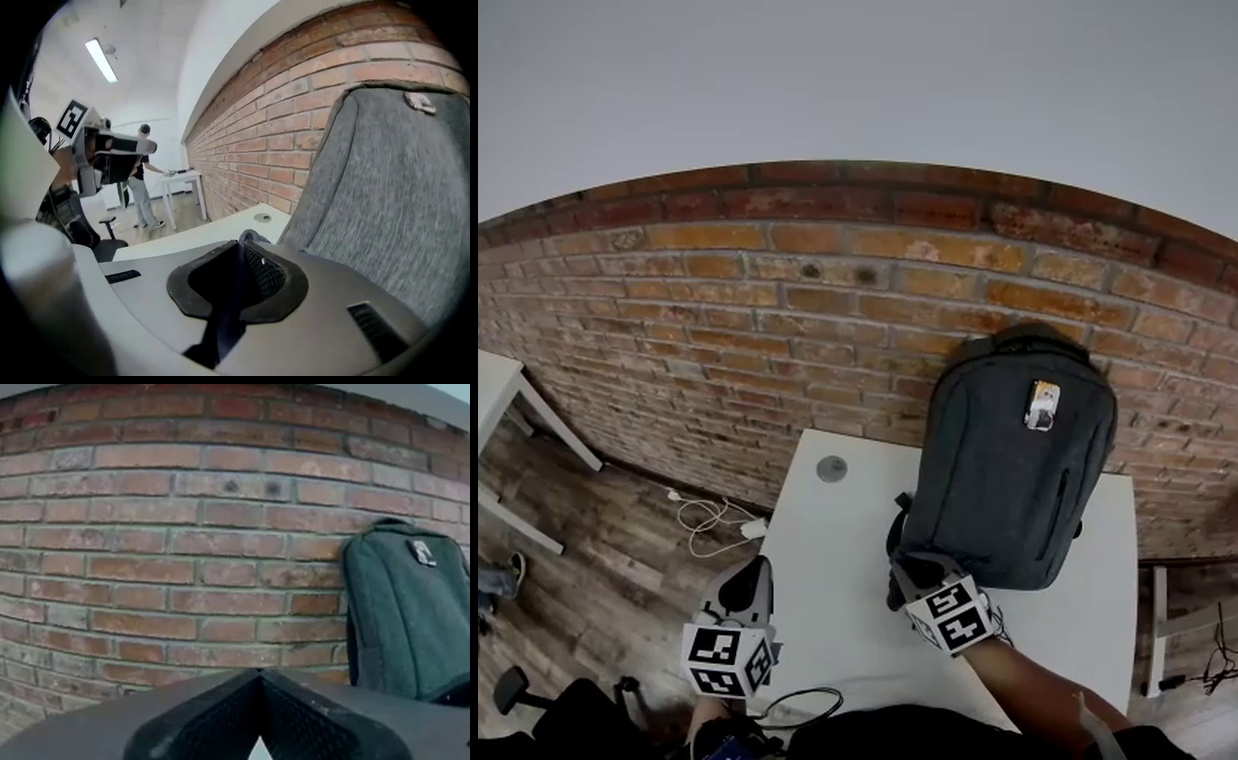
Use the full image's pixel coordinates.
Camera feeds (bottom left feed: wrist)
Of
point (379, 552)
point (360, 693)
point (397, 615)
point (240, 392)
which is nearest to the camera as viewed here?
point (360, 693)

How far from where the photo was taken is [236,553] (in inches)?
18.31

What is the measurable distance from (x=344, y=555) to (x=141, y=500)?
1.331 feet

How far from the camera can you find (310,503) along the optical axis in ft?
1.500

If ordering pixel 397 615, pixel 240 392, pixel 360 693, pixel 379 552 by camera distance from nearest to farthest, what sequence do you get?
1. pixel 360 693
2. pixel 397 615
3. pixel 379 552
4. pixel 240 392

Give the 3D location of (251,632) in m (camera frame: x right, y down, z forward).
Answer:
(0.033, 0.126, 0.483)

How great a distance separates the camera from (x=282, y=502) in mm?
457

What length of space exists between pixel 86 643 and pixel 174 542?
1.008 feet

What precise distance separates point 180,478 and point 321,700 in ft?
1.511

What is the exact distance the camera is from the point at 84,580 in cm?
46.6

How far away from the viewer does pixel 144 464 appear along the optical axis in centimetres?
44.3

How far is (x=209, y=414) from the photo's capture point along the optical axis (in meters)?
0.431

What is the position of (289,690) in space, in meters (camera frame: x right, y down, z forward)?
(0.021, 0.048, 0.088)

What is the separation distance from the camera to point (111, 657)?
1.593 ft

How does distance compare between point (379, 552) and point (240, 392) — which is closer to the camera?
point (379, 552)

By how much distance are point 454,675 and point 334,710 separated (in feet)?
1.018

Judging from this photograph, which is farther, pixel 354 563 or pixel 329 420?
pixel 329 420

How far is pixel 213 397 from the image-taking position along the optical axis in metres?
0.425

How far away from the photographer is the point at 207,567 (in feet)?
1.532

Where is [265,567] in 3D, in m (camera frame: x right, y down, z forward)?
(0.061, -0.008, 0.469)

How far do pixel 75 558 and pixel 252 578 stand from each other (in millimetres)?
382

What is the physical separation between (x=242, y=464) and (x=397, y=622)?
0.394 m

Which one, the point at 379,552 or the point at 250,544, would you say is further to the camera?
the point at 250,544
